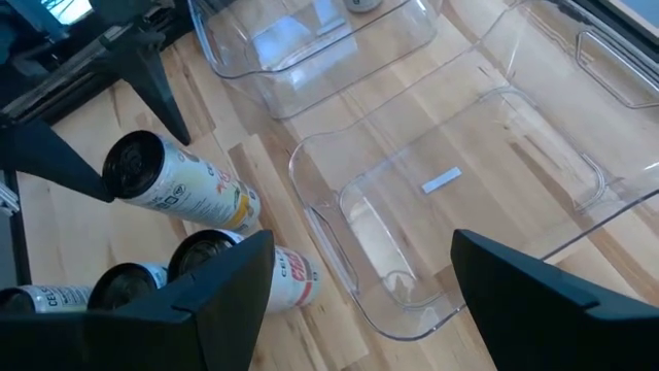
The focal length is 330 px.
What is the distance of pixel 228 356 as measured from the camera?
7.2cm

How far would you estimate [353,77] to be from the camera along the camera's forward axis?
1.323 feet

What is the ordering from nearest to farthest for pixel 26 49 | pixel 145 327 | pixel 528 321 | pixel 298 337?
pixel 145 327 → pixel 528 321 → pixel 26 49 → pixel 298 337

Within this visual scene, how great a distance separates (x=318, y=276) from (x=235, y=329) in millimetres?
269

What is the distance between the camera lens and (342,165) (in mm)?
374

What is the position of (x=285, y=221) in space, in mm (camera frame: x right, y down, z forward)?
(-55, 40, 371)

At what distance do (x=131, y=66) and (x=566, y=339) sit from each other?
0.805 ft

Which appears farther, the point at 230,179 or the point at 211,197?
the point at 230,179

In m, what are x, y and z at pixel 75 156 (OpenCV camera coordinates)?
(-0.196, -0.022, 0.249)

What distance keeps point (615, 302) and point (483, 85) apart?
343 millimetres

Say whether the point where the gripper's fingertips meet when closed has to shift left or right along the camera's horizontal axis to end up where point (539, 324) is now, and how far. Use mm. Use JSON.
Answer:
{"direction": "right", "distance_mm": 31}

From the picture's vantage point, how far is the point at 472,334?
295 mm

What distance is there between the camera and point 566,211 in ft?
0.997

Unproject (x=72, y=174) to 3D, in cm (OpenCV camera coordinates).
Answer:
(-18.6, -0.7, 23.4)

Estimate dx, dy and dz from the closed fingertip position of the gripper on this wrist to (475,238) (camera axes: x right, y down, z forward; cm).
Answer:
(3.0, -0.3, -1.3)

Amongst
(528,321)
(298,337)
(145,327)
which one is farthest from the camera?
(298,337)

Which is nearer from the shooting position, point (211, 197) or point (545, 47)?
point (211, 197)

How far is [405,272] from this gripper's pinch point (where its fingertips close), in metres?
0.233

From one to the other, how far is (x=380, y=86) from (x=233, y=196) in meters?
0.209

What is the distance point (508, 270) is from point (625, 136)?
1.099 feet

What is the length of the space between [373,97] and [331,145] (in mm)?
75

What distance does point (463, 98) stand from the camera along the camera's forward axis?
14.21 inches

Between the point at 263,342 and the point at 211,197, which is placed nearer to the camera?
the point at 211,197

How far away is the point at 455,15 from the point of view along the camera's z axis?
1.289ft

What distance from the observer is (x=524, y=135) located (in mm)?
333

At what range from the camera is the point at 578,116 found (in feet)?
1.067

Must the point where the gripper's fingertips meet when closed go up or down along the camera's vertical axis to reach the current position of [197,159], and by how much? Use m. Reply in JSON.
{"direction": "up", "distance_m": 0.041}
